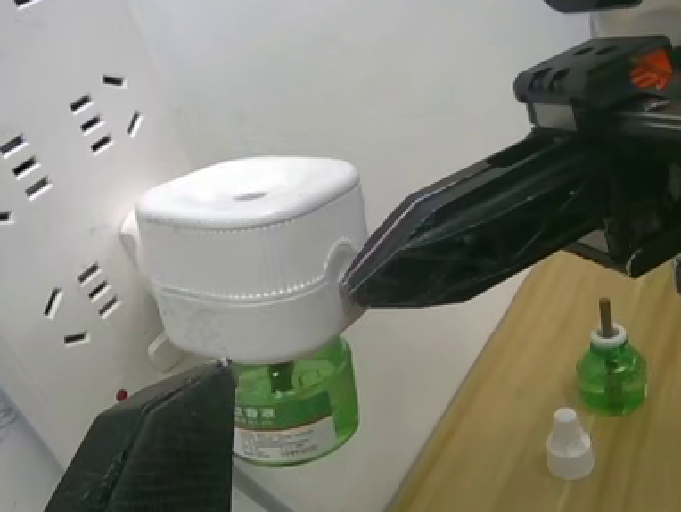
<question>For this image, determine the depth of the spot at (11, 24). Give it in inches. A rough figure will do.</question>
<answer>Approximately 8 in.</answer>
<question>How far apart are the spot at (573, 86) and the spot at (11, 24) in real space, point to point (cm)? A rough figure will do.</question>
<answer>Approximately 16 cm.</answer>
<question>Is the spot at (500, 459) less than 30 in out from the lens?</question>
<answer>Yes.</answer>
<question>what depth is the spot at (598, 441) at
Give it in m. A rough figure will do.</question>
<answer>Approximately 0.45 m.</answer>
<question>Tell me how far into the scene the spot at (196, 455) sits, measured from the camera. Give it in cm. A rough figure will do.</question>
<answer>Approximately 9 cm.</answer>
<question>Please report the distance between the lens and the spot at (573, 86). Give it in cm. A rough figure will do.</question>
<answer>Approximately 19 cm.</answer>
